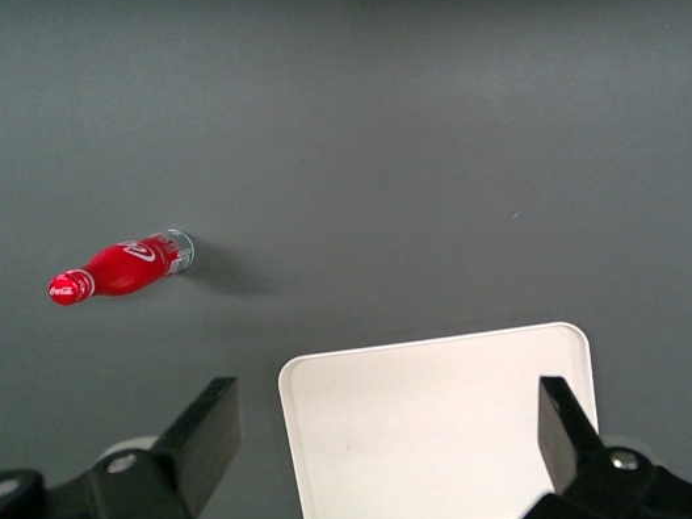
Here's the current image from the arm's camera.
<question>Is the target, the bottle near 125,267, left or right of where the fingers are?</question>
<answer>left</answer>
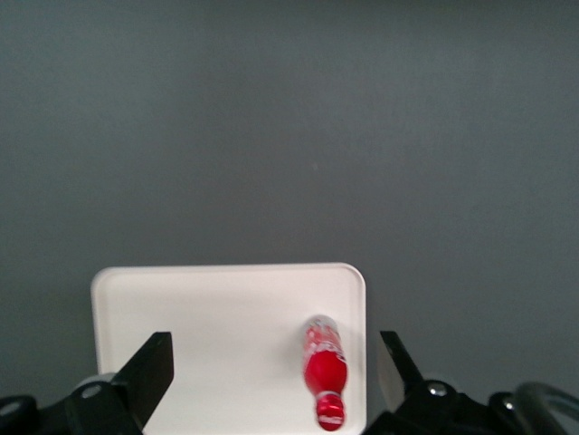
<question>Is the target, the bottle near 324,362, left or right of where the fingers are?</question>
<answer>right</answer>
